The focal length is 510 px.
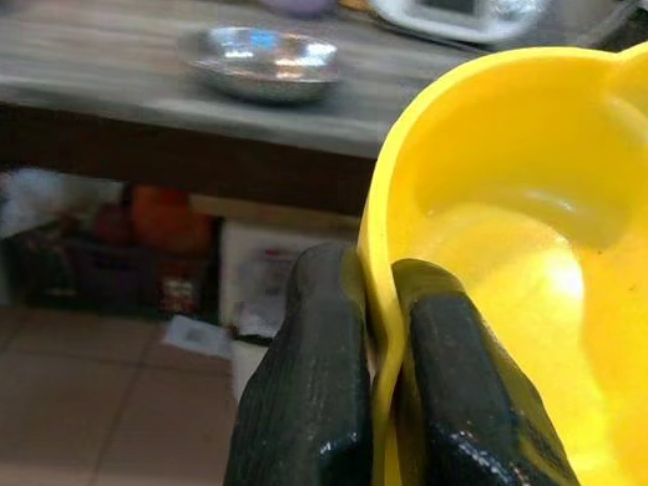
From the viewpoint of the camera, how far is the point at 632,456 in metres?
0.127

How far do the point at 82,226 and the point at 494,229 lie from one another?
1.103 m

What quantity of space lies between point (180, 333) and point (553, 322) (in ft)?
3.650

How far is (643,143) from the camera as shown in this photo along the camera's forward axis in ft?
0.433

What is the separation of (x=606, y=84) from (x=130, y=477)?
0.986 metres

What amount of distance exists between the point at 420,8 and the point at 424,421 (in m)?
0.772

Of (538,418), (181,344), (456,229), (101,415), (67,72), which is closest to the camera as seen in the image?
(538,418)

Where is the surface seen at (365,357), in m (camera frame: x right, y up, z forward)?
(0.005, -0.015, 0.065)

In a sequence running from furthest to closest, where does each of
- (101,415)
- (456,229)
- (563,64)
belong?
(101,415), (456,229), (563,64)

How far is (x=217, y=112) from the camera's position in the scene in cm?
41.1

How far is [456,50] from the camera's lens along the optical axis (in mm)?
723

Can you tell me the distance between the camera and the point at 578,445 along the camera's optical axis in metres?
0.126

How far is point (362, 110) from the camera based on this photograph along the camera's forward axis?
464 millimetres

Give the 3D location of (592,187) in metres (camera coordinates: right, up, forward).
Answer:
(0.077, 0.016, 0.140)

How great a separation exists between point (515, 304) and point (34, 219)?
111.5 cm

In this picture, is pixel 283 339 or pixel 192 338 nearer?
pixel 283 339

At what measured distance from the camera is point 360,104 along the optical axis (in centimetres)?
47.5

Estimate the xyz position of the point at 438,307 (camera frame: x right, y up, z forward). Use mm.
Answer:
(16, -9, 70)

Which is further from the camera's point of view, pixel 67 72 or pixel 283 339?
pixel 67 72

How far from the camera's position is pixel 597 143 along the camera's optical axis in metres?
0.133

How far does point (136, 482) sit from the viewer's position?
0.892 meters

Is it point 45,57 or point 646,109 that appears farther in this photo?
point 45,57

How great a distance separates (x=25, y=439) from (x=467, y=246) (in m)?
1.036
